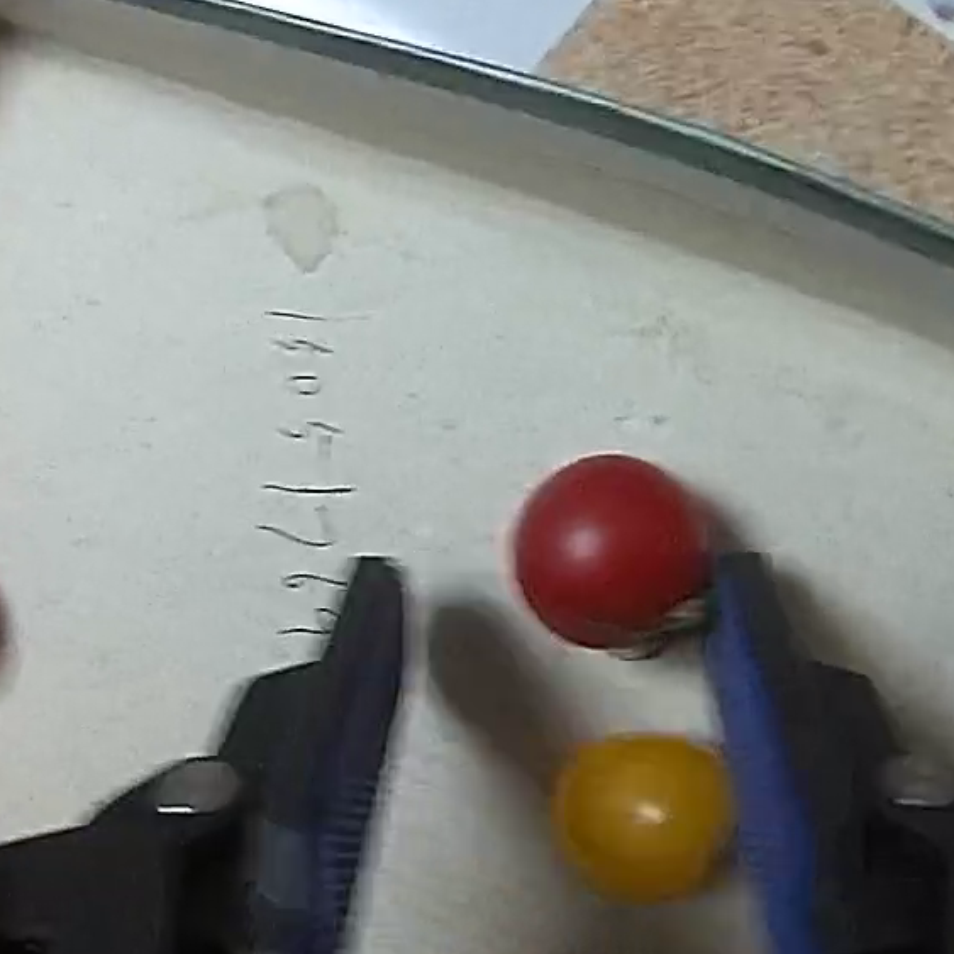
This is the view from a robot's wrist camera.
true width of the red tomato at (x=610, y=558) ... 22 millimetres
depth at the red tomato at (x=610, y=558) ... 112 millimetres
